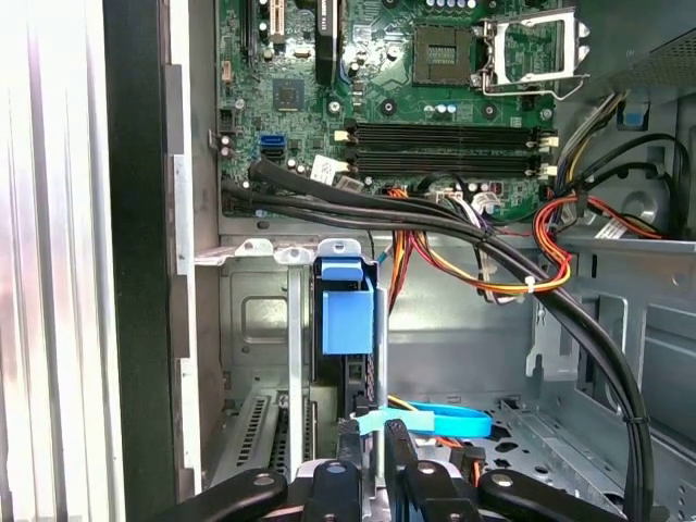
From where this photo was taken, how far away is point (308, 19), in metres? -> 0.299
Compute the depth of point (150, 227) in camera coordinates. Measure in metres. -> 0.153
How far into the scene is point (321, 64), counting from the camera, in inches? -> 9.8
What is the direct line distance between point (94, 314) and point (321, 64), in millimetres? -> 247
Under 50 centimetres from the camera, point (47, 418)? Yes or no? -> yes
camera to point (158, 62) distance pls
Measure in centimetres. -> 14.8
